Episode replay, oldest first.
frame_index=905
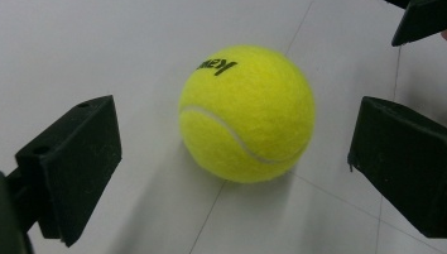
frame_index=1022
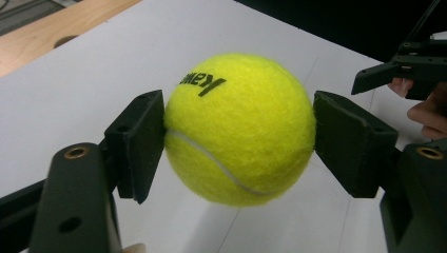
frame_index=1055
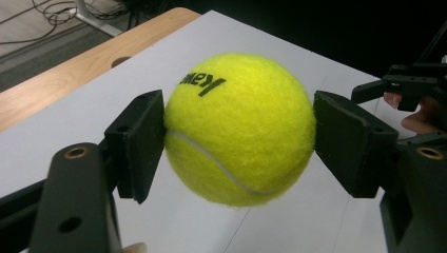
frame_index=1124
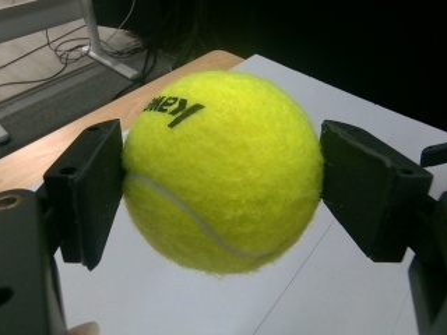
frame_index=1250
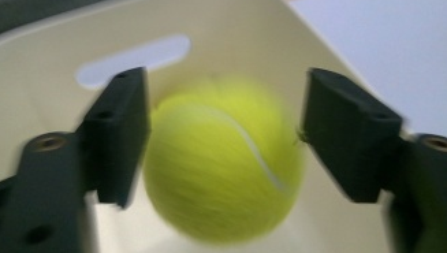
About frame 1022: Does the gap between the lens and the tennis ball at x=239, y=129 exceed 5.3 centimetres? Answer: yes
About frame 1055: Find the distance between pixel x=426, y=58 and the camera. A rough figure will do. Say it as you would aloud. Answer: seventy-nine centimetres
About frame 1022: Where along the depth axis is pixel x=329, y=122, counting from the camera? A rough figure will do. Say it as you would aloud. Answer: nine centimetres
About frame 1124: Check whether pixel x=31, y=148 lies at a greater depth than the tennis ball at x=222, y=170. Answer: yes
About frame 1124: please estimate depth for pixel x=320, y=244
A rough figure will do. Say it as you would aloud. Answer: thirty-four centimetres
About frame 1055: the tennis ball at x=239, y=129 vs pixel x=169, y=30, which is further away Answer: pixel x=169, y=30
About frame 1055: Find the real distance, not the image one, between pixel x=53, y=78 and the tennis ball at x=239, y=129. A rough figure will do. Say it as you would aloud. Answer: forty-four centimetres
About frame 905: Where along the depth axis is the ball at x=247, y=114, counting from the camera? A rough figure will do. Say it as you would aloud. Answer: eleven centimetres
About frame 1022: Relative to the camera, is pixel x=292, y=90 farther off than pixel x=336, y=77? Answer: no
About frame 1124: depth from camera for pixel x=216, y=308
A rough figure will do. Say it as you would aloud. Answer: twenty-eight centimetres
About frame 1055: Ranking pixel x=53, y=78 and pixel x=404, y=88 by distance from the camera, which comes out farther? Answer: pixel x=53, y=78
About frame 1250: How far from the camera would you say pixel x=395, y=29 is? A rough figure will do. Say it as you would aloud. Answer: thirty-seven centimetres
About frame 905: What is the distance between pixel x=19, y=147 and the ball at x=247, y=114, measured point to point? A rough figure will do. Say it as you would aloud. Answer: twelve centimetres
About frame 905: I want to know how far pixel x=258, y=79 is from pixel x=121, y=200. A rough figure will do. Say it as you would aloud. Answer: nine centimetres
